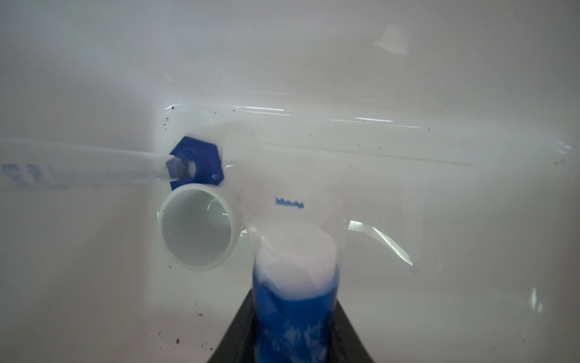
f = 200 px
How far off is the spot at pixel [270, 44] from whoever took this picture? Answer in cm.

Roughly 13.2 cm

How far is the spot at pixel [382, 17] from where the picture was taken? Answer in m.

Roughly 0.123 m

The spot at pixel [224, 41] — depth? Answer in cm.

Roughly 13.6 cm

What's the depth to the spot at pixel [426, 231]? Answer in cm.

Roughly 13.7 cm

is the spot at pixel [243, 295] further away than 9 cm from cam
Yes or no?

Yes

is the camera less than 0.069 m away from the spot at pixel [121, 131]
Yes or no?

No

